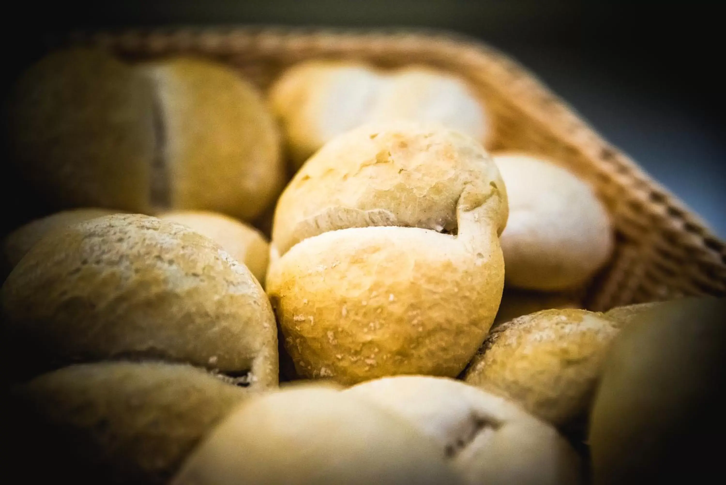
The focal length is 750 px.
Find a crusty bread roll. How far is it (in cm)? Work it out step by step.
Location: (145, 136)
Edges: (10, 114), (280, 155)
Apparent span = sqrt((280 - 10)^2 + (155 - 114)^2) = 273 px
Actual span: about 9.5 cm
Distance = focal length * actual span / apparent span = 750 * 9.5 / 273 = 26.1 cm
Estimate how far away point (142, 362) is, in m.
0.171
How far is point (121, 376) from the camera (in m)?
0.165
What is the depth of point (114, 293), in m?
0.172
